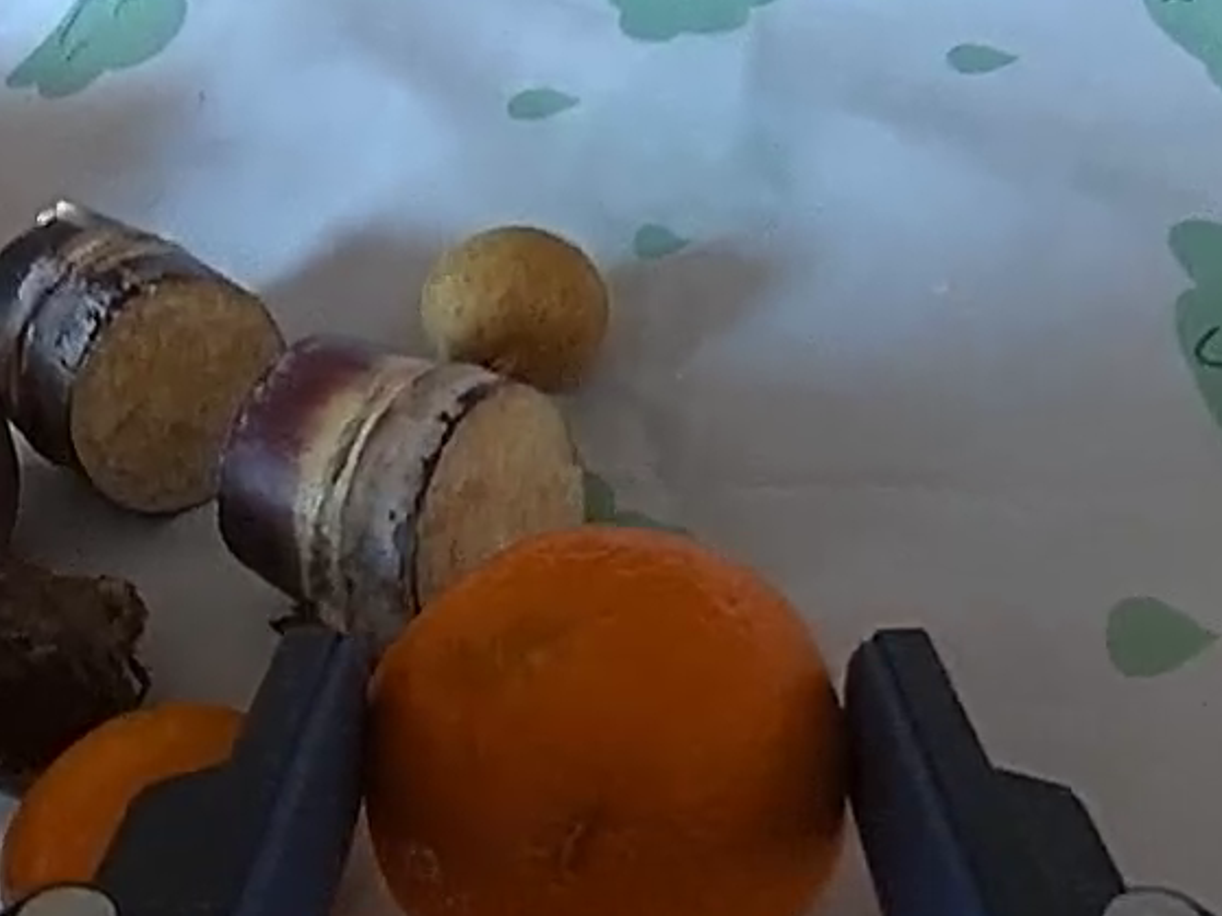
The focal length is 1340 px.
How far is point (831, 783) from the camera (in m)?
0.11
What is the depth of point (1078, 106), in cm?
23.5
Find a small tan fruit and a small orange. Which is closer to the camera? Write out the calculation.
Small tan fruit: pixel (514, 298), depth ≈ 19.1 cm
Small orange: pixel (600, 750), depth ≈ 10.6 cm
Compare the depths: 10.6 < 19.1
Closer to the camera: small orange
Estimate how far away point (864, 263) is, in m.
0.21
